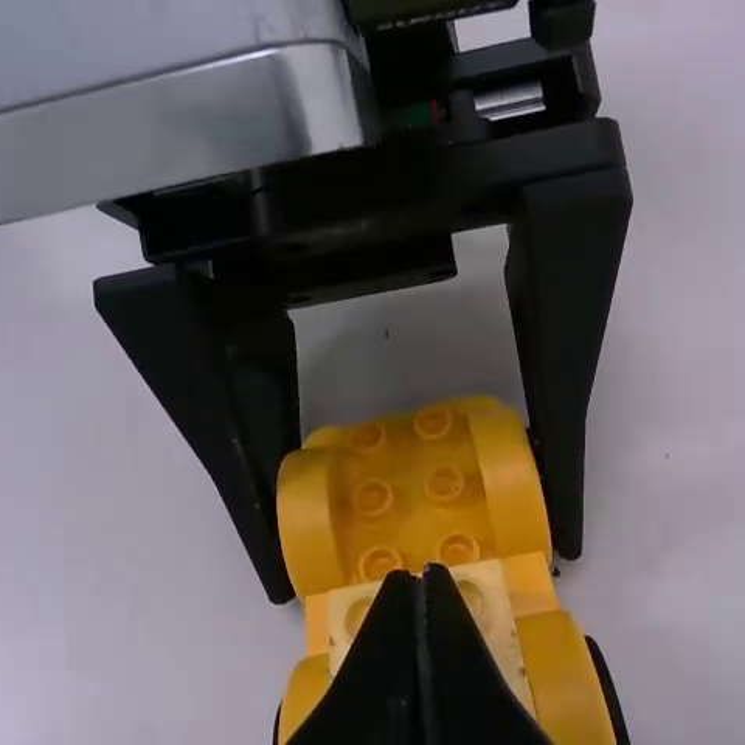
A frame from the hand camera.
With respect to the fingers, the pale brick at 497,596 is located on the right.
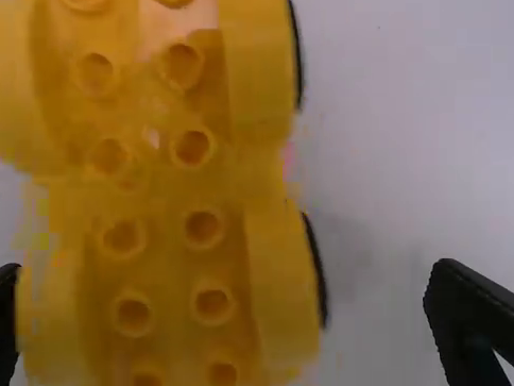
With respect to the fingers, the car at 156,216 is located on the left.
